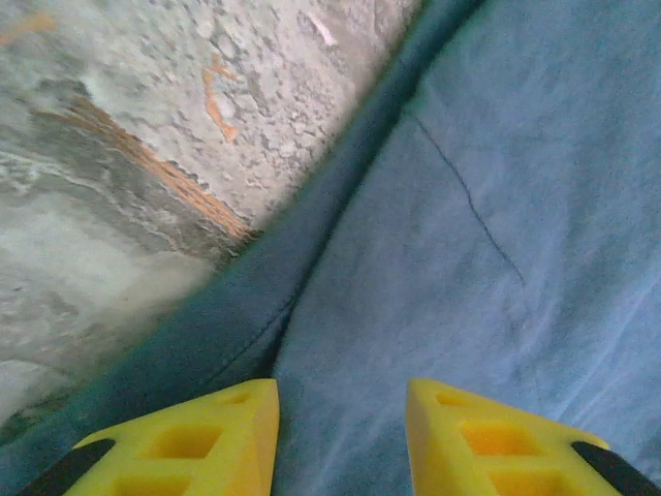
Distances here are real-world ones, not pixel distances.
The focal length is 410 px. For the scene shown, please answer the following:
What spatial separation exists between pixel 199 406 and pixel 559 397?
158mm

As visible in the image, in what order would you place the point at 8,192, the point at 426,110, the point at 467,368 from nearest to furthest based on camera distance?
the point at 8,192, the point at 426,110, the point at 467,368

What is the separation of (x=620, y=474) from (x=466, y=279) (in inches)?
2.93

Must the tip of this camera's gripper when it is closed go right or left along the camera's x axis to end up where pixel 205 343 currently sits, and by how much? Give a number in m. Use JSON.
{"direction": "left", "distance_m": 0.031}

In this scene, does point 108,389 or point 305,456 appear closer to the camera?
point 108,389

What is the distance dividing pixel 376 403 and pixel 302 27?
102mm

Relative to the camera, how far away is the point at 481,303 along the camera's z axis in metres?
0.133

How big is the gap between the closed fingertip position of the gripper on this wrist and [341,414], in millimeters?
24

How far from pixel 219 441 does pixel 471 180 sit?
0.308ft

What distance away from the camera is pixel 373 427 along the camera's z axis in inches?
4.89

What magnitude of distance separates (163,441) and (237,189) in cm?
5.1

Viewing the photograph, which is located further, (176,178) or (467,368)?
(467,368)

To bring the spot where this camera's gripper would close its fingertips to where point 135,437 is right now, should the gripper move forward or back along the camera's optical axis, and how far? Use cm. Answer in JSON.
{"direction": "back", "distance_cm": 2.8}

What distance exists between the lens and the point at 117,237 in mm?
78

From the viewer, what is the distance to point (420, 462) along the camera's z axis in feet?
0.259

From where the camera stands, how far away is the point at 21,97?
0.214 ft

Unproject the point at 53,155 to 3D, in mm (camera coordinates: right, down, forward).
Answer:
(-49, -16, 69)

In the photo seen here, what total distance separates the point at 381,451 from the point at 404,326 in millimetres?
45

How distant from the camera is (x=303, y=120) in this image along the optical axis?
0.093 metres

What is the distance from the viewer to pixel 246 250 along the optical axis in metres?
0.093

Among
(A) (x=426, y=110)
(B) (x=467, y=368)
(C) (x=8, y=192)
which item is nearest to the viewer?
(C) (x=8, y=192)

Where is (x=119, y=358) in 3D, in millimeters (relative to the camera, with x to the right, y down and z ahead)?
(-45, 23, 84)

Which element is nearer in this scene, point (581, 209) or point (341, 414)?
point (341, 414)

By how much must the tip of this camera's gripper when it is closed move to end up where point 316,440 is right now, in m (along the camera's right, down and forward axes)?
(-0.007, 0.018, 0.019)

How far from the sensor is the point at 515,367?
0.501ft

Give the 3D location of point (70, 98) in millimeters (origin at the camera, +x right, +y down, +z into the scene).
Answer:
(-45, -26, 69)

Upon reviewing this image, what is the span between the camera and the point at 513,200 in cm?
13.0
